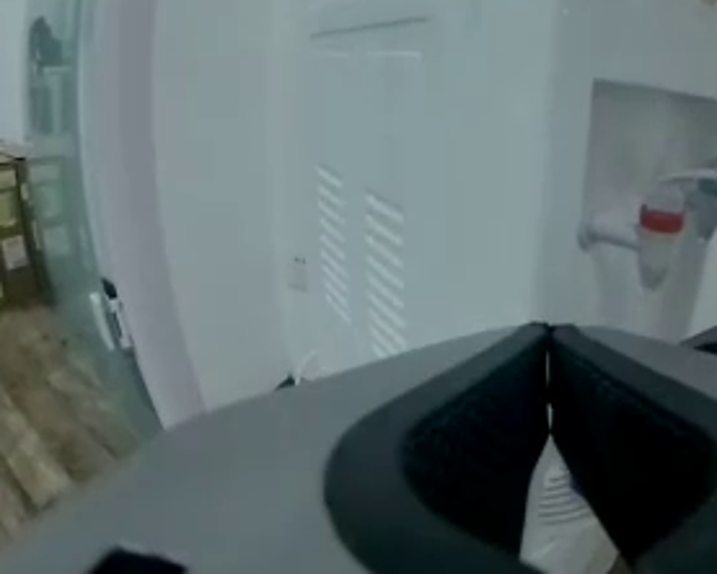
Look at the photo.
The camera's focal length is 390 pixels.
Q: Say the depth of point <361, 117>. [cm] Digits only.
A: 23.3
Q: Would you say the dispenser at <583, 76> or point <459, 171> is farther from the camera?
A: point <459, 171>
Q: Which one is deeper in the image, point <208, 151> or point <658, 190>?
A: point <208, 151>
